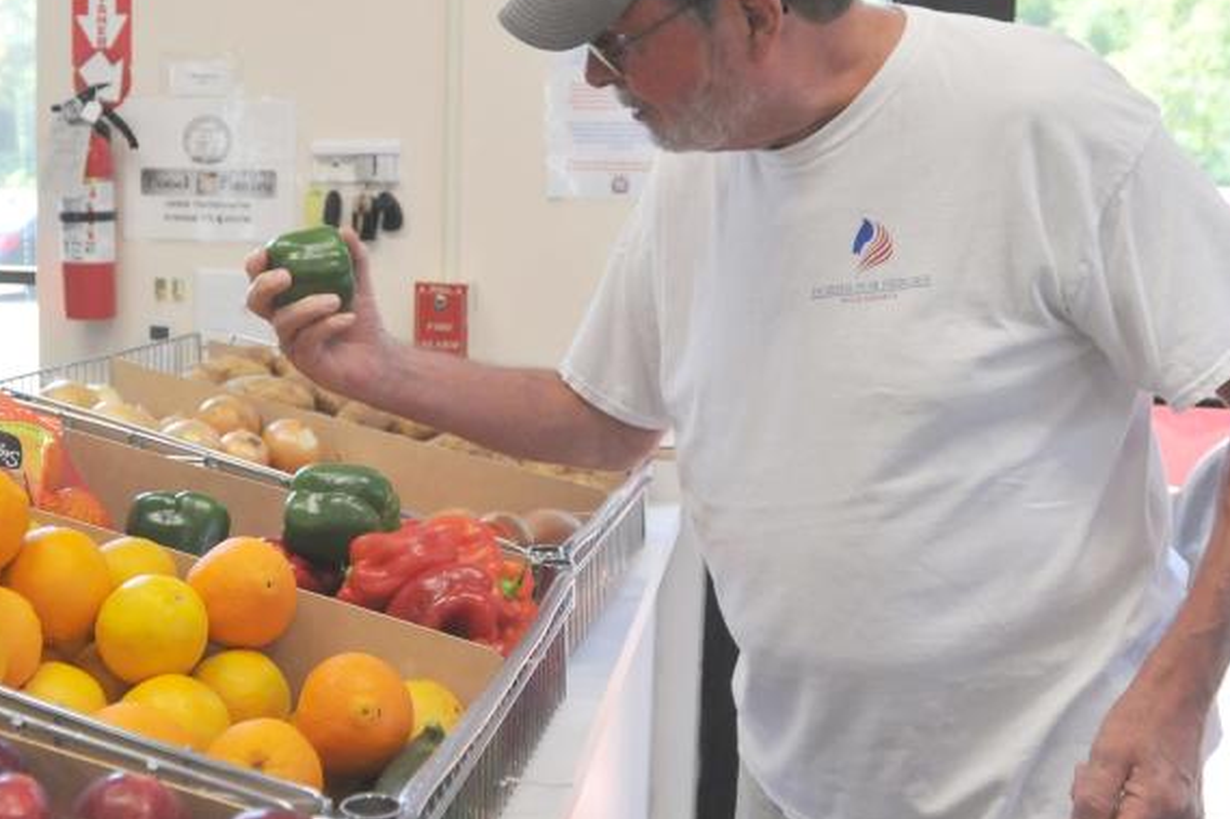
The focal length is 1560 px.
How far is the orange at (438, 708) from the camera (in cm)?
139.8
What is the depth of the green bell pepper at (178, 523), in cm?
174.3
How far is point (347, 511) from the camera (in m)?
1.76
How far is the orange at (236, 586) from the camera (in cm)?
145.3
